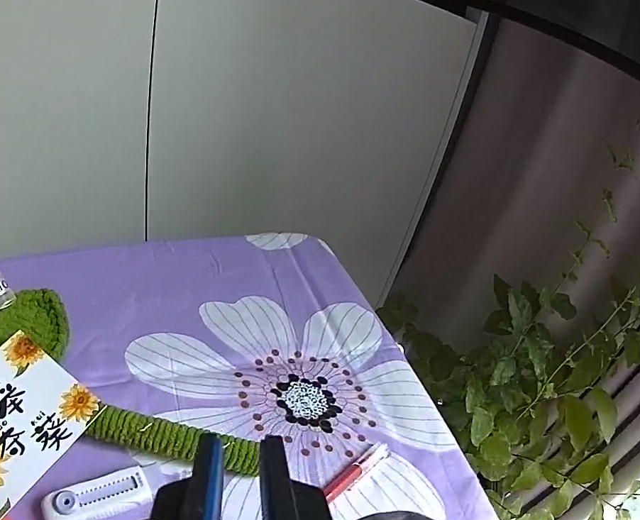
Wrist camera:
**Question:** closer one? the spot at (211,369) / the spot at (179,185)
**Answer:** the spot at (211,369)

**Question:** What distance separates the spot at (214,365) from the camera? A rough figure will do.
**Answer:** about 317 mm

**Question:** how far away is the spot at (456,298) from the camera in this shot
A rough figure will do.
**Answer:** about 883 mm

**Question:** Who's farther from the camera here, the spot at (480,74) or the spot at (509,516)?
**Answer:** the spot at (480,74)

